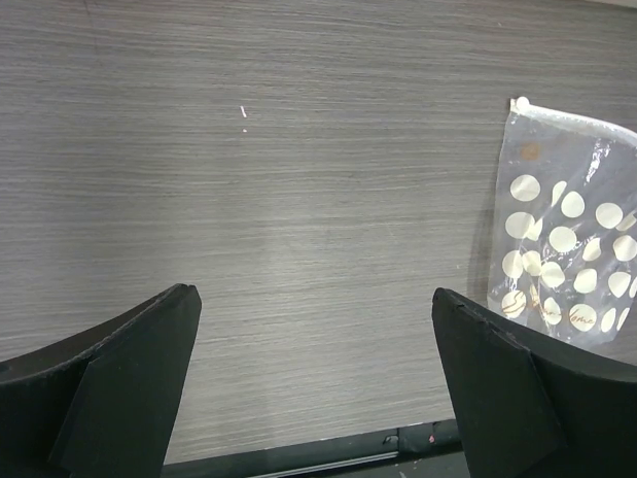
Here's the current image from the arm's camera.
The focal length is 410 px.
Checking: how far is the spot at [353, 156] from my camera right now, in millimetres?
405 mm
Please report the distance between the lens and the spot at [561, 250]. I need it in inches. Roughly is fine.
17 in
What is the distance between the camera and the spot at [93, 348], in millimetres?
86 mm
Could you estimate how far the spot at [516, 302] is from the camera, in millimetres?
421 mm
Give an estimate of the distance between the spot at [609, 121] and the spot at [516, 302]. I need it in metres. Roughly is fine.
0.26 m
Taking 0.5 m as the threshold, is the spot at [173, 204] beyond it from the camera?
No
